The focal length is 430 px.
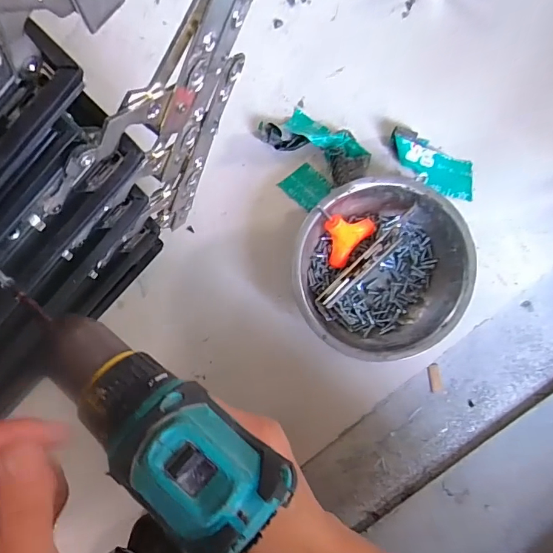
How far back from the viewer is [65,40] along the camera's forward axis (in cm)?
52.5

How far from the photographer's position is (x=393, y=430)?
0.506m

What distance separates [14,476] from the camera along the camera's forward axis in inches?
5.87

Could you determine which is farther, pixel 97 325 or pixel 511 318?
pixel 511 318

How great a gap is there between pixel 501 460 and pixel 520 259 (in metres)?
0.234

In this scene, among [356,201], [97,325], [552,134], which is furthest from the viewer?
[552,134]

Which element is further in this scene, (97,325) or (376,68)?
(376,68)

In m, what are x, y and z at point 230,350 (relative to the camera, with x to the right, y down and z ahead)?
(-0.059, 0.090, 0.506)

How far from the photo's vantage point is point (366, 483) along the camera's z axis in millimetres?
495

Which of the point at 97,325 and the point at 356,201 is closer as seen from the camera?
the point at 97,325

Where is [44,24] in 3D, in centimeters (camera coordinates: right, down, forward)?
(-26.6, -28.2, 50.0)

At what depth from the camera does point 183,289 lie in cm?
50.8

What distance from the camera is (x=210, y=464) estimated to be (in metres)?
0.168

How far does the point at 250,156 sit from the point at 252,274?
13.6 cm

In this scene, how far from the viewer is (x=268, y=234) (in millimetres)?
513

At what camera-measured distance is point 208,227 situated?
511 millimetres

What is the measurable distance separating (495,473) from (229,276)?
1.263ft

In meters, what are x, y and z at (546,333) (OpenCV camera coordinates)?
(0.303, 0.069, 0.519)

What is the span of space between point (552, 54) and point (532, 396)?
14.85 inches

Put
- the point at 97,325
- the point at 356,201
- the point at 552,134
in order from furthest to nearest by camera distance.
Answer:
the point at 552,134
the point at 356,201
the point at 97,325

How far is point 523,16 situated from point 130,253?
50.2 cm

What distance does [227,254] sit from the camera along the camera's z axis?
511 mm

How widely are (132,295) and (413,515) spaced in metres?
0.423
